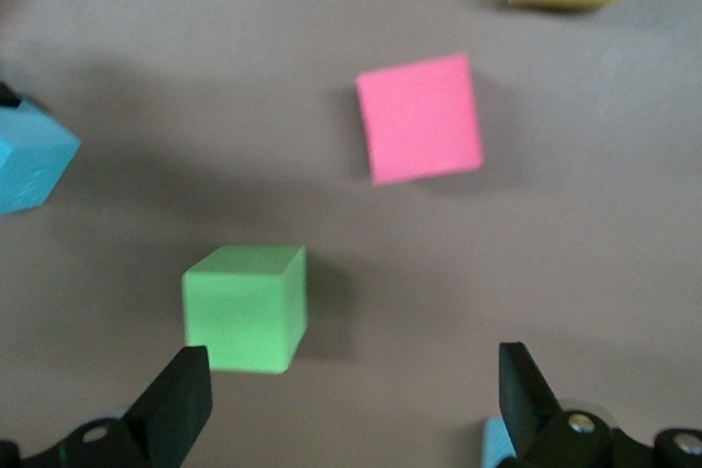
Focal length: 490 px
Prompt: What planar move lines the claw up with the blue block at (26, 149), no forward motion? Answer in centimeters. Answer in a sentence.
Response: Aligning the claw with the blue block at (26, 149) in the tool frame takes 21.2 cm to the left and 5.6 cm up.

Prompt: from the fingertips, is the green block at (245, 292) under 30 cm away
Reply YES or NO.
Response: YES

Prompt: How far forward must the end effector still travel before its fingertips draw level with the blue block at (26, 149)? Answer in centimeters. Answer in a sentence.
Response: Counting only the direction the gripper points, the blue block at (26, 149) is ahead of the jaw tips by 14.9 cm.

